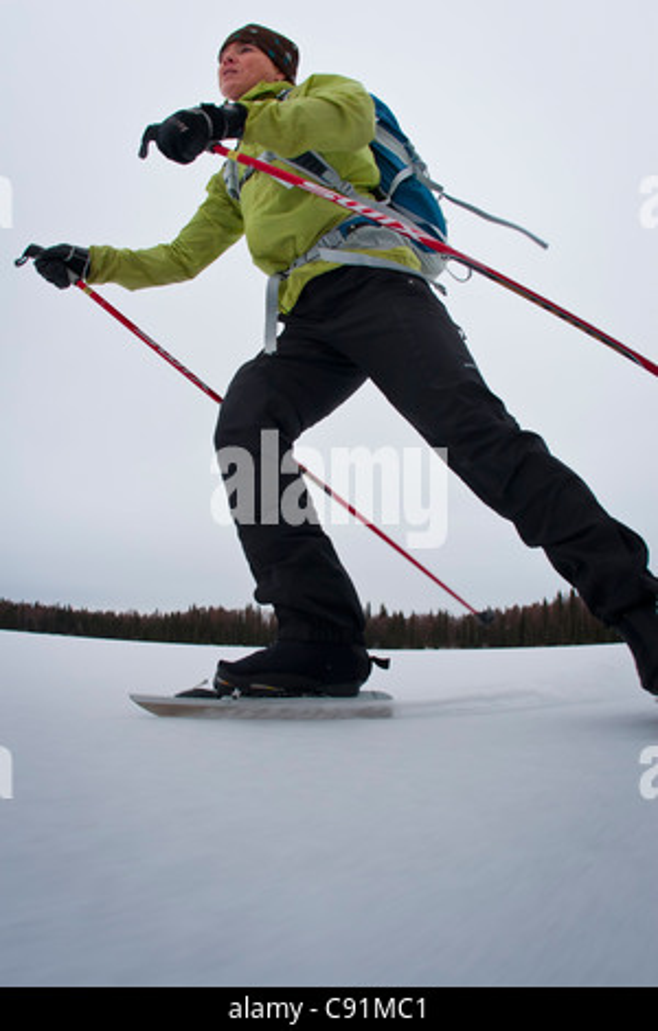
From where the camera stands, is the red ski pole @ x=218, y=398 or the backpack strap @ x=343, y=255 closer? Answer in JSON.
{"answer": "backpack strap"}
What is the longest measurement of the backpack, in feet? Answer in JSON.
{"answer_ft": 1.9}
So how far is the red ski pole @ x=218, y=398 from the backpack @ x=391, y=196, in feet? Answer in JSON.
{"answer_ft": 2.3}
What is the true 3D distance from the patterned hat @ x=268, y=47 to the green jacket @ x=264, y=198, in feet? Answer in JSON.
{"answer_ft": 1.4}
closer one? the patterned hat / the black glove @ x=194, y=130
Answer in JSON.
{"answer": "black glove"}
